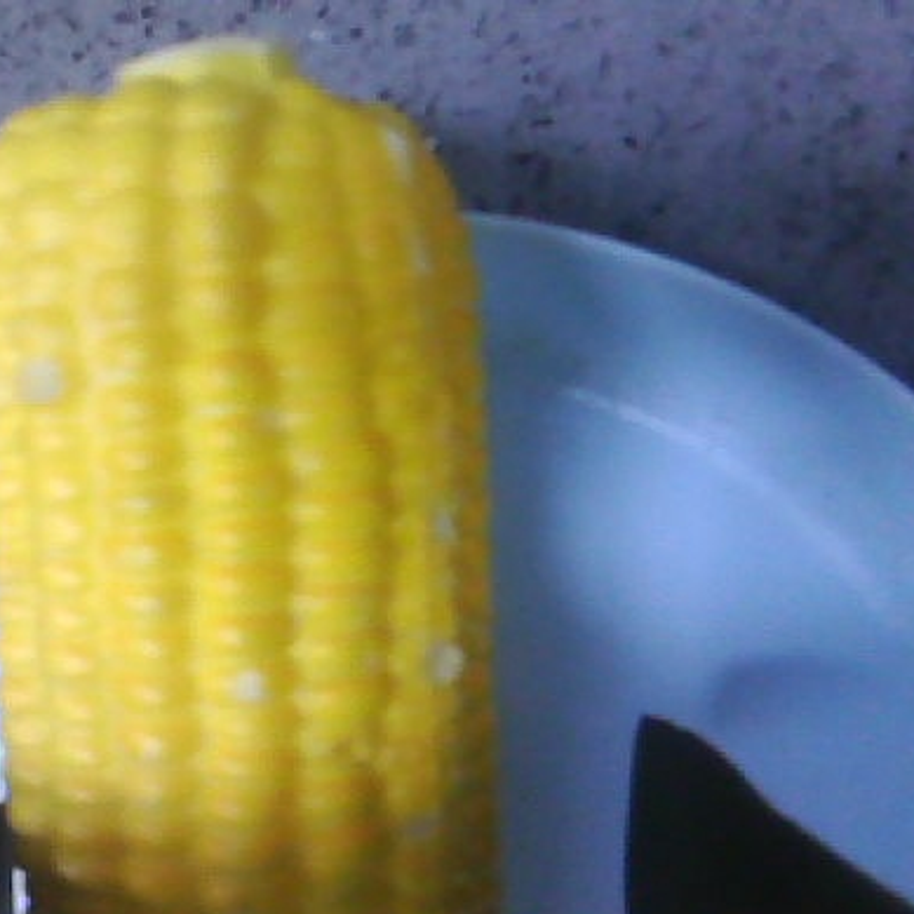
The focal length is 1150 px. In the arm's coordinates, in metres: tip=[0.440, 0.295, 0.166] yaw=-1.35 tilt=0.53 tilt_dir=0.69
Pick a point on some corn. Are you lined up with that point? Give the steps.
Corn: at (214, 318)
Going straight down, the gripper lands at: (335, 854)
Offset right in the picture ≈ -0.002 m
Offset up in the picture ≈ 0.048 m
Picture right, in the arm's axes = (cos(yaw), sin(yaw)) = (cos(-1.35), sin(-1.35)) = (0.219, -0.976)
Picture up, in the arm's axes = (-sin(yaw), cos(yaw)) = (0.976, 0.219)
Move = offset right × picture right + offset up × picture up = -0.002 × (0.219, -0.976) + 0.048 × (0.976, 0.219) = (0.046, 0.012) m
Goal = tip + move = (0.440, 0.295) + (0.046, 0.012) = (0.486, 0.307) m
Length of the move = √(0.046² + 0.012²) = 0.048 m
Lined up (within 0.02 m)? 0.048 ≥ 0.02, so no
